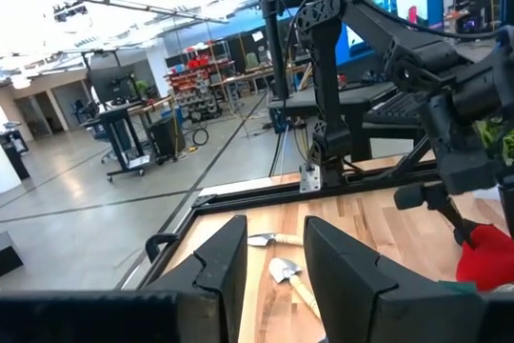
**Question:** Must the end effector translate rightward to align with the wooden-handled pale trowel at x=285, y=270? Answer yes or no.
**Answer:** yes

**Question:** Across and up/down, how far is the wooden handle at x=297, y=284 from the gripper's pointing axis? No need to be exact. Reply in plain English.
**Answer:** Shift 67 mm to the right and 278 mm down.

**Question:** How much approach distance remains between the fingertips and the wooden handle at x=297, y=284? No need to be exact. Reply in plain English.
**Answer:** I'd say 307 mm.

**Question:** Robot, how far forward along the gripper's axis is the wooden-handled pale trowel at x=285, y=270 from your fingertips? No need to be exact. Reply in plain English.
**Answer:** 346 mm ahead.

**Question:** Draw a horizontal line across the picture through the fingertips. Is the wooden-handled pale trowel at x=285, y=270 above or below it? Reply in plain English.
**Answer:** The wooden-handled pale trowel at x=285, y=270 appears below the fingertips in the picture.

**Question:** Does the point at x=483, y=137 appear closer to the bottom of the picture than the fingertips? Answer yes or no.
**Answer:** No.

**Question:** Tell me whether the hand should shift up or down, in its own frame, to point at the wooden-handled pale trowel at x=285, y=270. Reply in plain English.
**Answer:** It's down in the gripper's frame.

